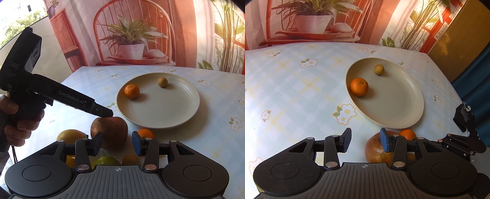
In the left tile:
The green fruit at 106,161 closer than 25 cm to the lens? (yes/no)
Yes.

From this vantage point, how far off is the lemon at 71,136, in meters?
Approximately 0.188 m.

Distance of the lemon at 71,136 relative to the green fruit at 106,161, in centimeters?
Approximately 7.9 cm.

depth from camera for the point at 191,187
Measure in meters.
Approximately 0.036 m.

